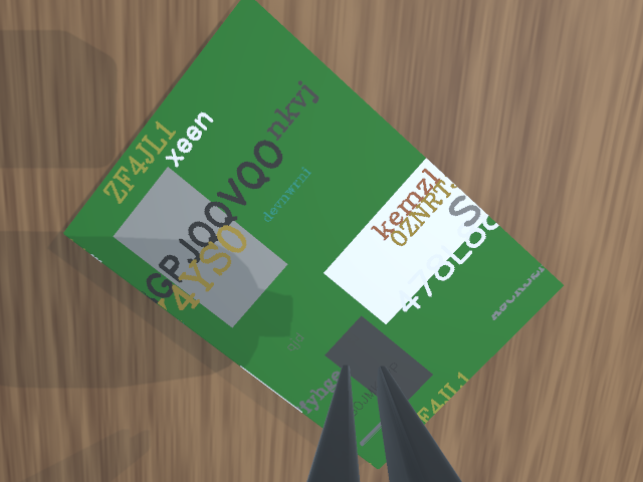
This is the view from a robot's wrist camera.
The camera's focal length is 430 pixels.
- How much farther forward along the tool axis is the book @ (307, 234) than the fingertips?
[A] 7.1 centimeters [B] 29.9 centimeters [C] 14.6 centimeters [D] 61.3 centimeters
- [A]
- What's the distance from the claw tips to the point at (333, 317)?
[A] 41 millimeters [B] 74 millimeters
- [B]
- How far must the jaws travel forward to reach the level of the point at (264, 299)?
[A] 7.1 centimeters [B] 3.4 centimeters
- [A]
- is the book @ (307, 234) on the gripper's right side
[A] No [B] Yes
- [A]
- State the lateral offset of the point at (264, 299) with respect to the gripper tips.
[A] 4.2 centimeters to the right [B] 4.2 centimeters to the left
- [B]
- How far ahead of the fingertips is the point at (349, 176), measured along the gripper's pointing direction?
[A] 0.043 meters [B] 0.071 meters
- [B]
